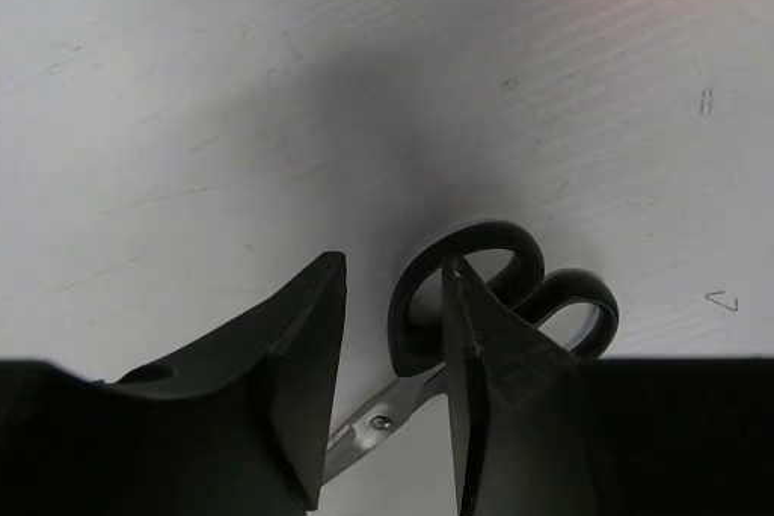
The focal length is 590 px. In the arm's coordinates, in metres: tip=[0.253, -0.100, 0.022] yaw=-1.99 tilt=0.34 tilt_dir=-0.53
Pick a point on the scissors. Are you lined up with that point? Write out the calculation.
Scissors: pixel (536, 294)
Going straight down, the gripper lands at: (391, 235)
Error right in the image ~ 0.041 m
Error up in the image ~ -0.018 m
Image right, in the arm's axes = (cos(yaw), sin(yaw)) = (cos(-1.99), sin(-1.99)) = (-0.407, -0.913)
Image up, in the arm's axes = (-sin(yaw), cos(yaw)) = (0.913, -0.407)
Move = error right * image right + error up * image up = 0.041 * (-0.407, -0.913) + (-0.018) * (0.913, -0.407) = (-0.033, -0.030) m
Goal = tip + move = (0.253, -0.100) + (-0.033, -0.030) = (0.220, -0.130) m
Distance to move = sqrt((-0.033)**2 + (-0.030)**2) = 0.045 m
Lined up (within 0.02 m)? 0.045 >= 0.02, so no
